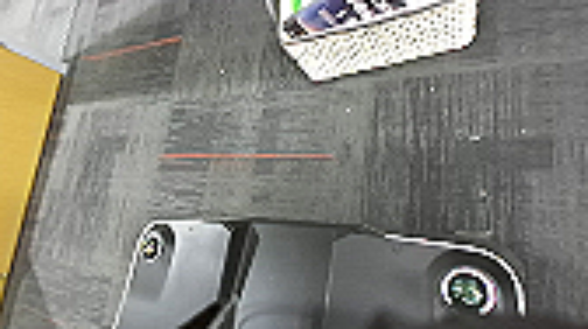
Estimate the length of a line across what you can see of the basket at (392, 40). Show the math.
Actual size ≈ 40.9 cm
Edges: (281, 40), (470, 40)
Size in pixels = 470 − 281 = 189 px
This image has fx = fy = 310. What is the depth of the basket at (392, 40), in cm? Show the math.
Distance = focal length × actual size / size in pixels = 310 × 40.9 / 189 = 67.1 cm
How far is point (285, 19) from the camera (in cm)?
71.8
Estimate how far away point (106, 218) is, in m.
1.10
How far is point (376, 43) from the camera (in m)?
0.68
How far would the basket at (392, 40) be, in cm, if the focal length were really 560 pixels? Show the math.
Distance = focal length × actual size / size in pixels = 560 × 40.9 / 189 = 121.2 cm
